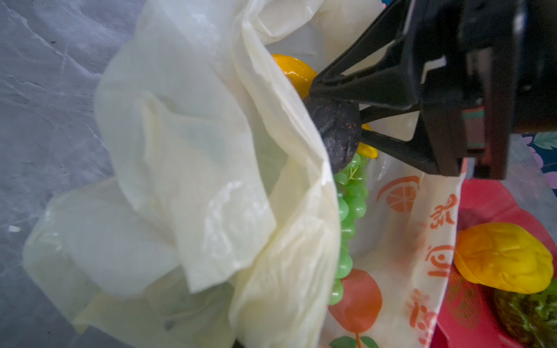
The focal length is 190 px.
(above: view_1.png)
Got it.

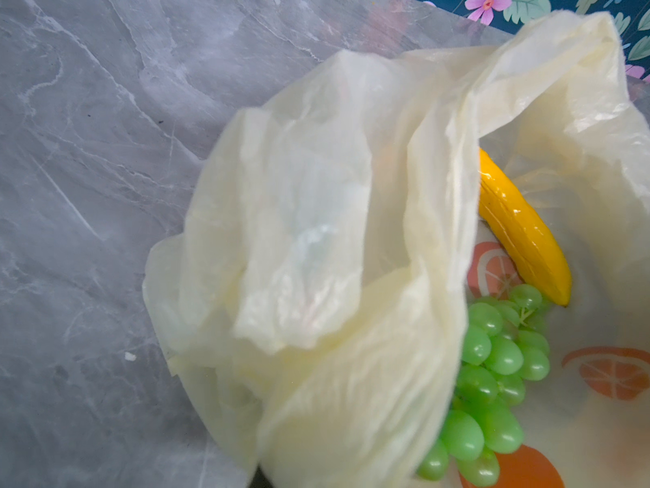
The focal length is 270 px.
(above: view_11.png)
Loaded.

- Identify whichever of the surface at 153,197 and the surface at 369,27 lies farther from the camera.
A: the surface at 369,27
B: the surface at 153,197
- A: the surface at 369,27
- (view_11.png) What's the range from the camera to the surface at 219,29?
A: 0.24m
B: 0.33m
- A: 0.24m
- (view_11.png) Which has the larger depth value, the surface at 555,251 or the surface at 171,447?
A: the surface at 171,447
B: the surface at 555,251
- B: the surface at 555,251
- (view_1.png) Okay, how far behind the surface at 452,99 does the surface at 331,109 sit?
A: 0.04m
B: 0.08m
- A: 0.04m
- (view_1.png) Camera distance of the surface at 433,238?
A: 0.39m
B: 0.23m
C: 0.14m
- C: 0.14m
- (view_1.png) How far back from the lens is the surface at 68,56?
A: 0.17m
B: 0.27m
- A: 0.17m
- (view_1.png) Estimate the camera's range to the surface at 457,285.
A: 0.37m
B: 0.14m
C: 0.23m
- C: 0.23m
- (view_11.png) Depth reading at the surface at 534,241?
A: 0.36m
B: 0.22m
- B: 0.22m
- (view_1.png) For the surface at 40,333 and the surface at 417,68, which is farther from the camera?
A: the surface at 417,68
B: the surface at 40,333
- B: the surface at 40,333
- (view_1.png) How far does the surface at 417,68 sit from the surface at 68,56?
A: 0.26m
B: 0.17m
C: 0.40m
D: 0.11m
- A: 0.26m
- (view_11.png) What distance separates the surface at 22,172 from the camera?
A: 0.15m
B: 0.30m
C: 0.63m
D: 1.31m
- A: 0.15m
